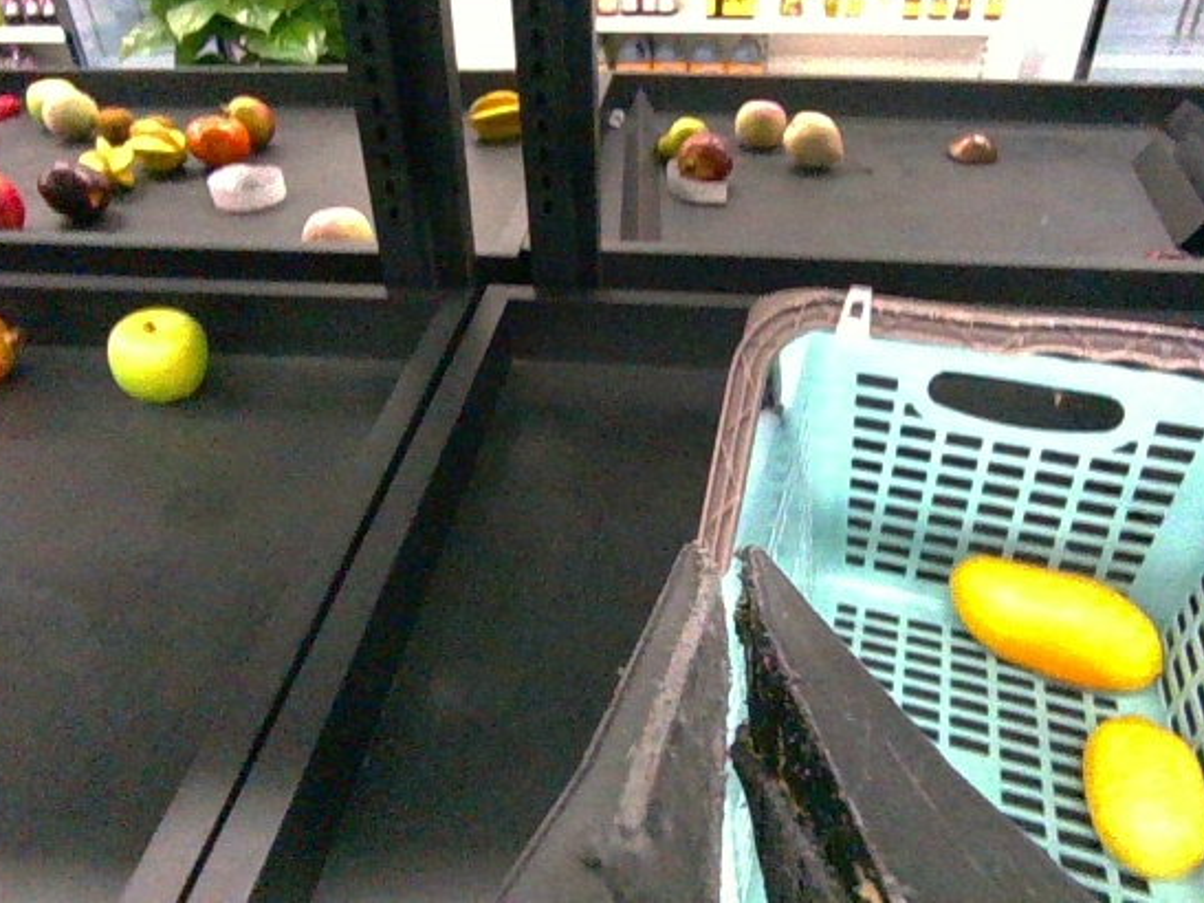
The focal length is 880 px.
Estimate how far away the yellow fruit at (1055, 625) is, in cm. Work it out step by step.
Actual size ≈ 6.0 cm
Endpoints: (1044, 672), (1068, 574)
Apparent size = √((1068 − 1044)² + (672 − 574)²) = 101 px
Distance = focal length × actual size ÷ apparent size = 880 × 6.0 ÷ 101 = 52.3 cm
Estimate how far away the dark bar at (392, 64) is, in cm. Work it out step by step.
Actual size ≈ 8.6 cm
Endpoints: (350, 69), (451, 59)
Apparent size = √((451 − 350)² + (69 − 59)²) = 101 px
Distance = focal length × actual size ÷ apparent size = 880 × 8.6 ÷ 101 = 74.9 cm
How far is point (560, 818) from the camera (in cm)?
6.6
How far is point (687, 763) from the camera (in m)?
0.073
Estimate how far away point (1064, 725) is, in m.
0.508
